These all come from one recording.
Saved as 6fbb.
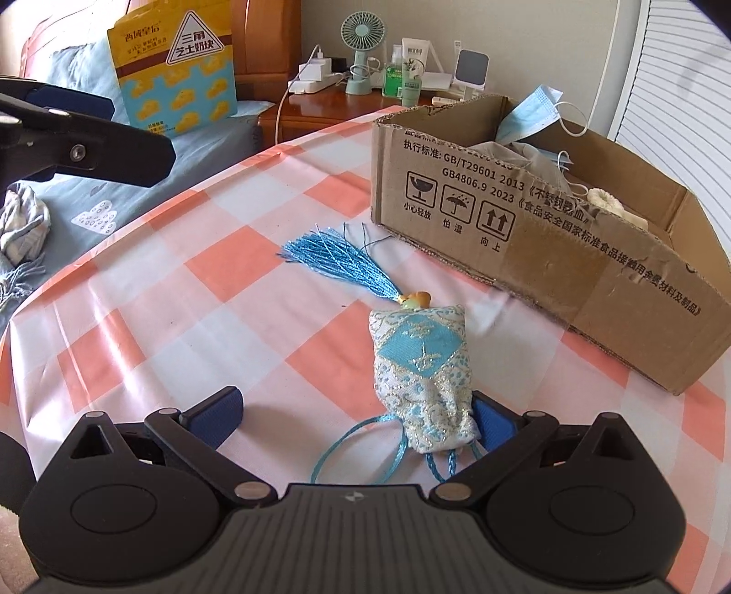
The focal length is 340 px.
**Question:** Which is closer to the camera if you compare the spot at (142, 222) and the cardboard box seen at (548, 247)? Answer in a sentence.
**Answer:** The cardboard box seen at (548, 247) sits closer.

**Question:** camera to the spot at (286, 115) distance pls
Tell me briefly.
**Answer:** 0.551 meters, roughly.

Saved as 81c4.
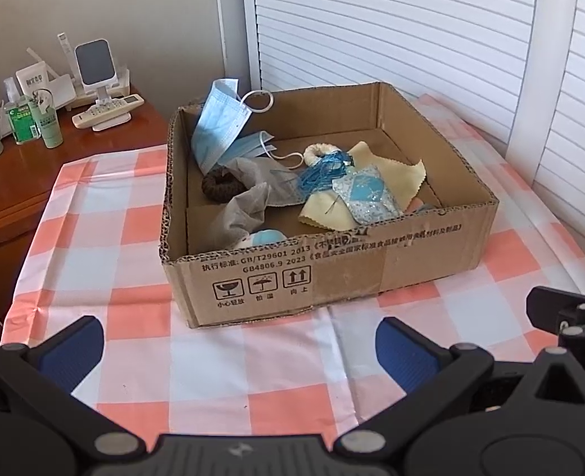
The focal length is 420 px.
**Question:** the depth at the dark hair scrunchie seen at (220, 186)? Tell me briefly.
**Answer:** Roughly 0.391 meters from the viewpoint.

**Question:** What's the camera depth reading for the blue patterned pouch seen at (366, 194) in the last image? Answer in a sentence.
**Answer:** Its depth is about 0.355 meters.

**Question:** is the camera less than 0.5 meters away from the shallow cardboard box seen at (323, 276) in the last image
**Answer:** yes

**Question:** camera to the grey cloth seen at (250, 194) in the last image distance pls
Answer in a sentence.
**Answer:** It's 0.336 meters away.

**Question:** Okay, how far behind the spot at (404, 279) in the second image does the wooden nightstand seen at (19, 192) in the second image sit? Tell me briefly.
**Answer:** 0.216 meters farther.

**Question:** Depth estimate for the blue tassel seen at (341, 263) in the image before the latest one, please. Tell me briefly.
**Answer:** About 0.208 meters from the camera.

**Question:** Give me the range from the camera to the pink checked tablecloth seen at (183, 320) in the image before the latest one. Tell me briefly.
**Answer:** Close to 0.178 meters.

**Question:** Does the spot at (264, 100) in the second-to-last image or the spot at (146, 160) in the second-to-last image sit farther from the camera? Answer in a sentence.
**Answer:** The spot at (264, 100) in the second-to-last image is the farther one.

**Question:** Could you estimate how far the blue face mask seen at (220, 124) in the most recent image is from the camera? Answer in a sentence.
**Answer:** It's 0.416 meters away.

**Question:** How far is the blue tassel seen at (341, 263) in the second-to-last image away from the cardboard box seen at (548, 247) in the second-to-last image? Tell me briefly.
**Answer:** 0.122 meters

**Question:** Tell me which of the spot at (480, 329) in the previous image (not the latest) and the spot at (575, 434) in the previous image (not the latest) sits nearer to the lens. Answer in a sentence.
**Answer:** The spot at (575, 434) in the previous image (not the latest) is closer.

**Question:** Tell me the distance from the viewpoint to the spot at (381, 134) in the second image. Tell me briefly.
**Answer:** 0.491 meters or so.

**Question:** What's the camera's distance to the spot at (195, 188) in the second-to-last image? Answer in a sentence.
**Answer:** It's about 0.278 meters away.

